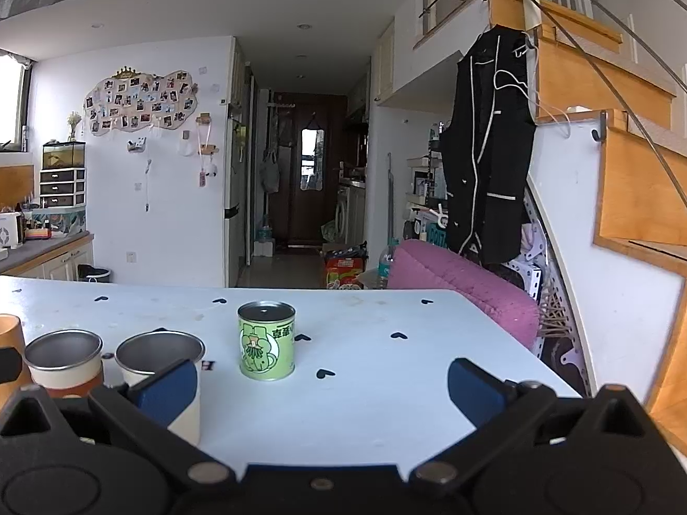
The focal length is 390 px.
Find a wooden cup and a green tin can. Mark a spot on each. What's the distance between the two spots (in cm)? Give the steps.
Wooden cup: at (5, 335), depth ≈ 27.8 cm
Green tin can: at (266, 323), depth ≈ 46.7 cm
Offset in the image plane ≈ 24.1 cm
Depth offset = 46.7 - 27.8 = 18.9 cm
Distance = √(offset in the image plane² + depth offset²) = √(24.1² + 18.9²) = 30.6 cm
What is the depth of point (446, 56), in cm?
129.5
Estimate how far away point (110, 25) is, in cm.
188.5
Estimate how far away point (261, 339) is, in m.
0.471
